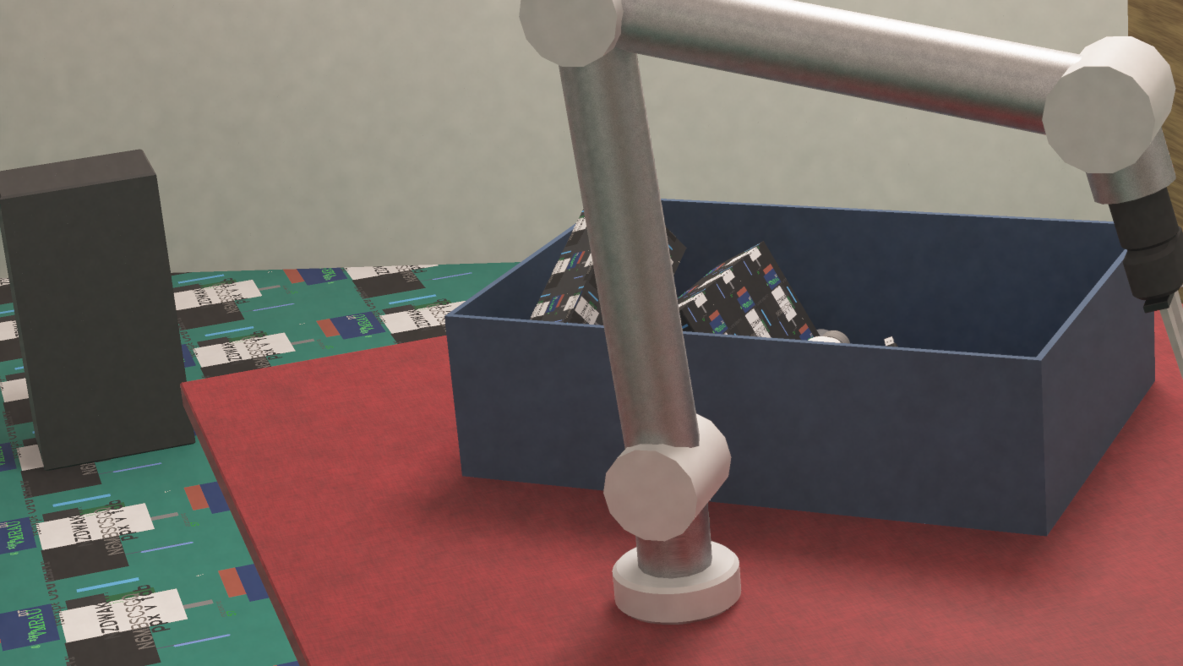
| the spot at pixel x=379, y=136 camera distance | 5.64 m |
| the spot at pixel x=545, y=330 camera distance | 2.57 m |
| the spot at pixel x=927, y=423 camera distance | 2.43 m |
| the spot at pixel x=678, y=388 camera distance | 2.27 m |
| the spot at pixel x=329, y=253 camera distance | 5.75 m |
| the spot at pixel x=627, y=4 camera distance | 2.15 m |
